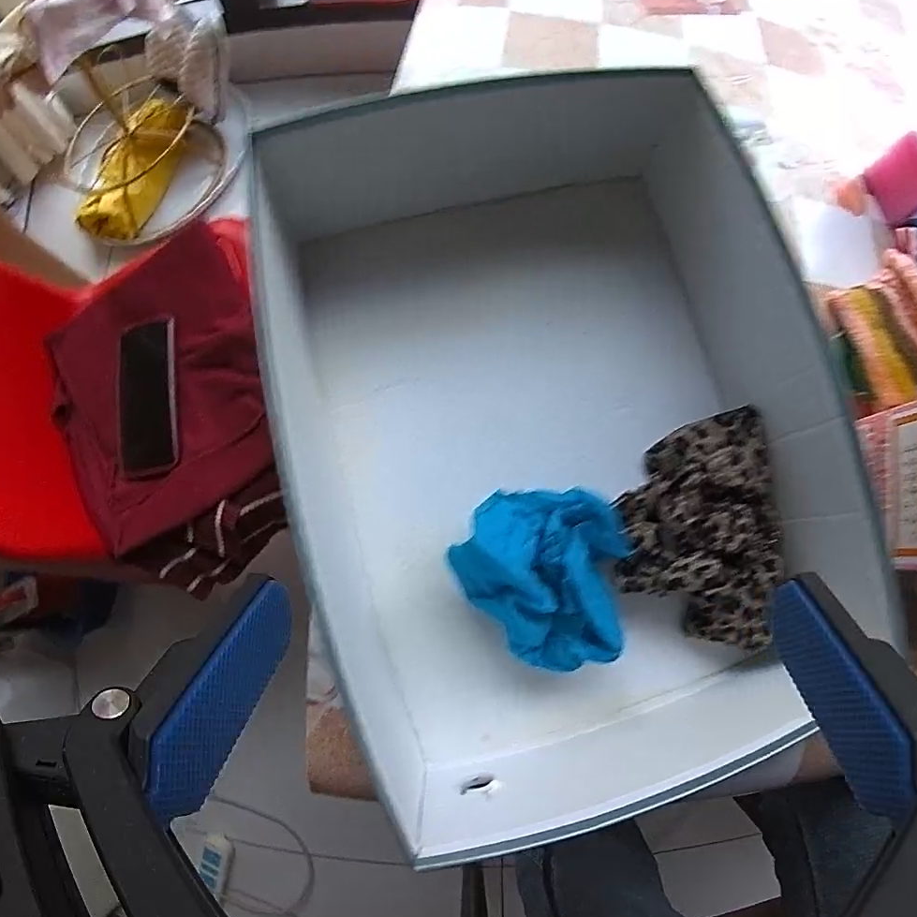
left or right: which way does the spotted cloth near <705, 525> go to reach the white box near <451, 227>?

left

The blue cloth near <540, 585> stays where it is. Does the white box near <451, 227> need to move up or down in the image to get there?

down

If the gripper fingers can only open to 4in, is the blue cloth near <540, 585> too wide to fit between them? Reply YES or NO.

NO.

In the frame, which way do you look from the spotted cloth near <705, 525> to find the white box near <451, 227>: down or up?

up

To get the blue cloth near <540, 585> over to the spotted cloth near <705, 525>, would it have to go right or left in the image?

right

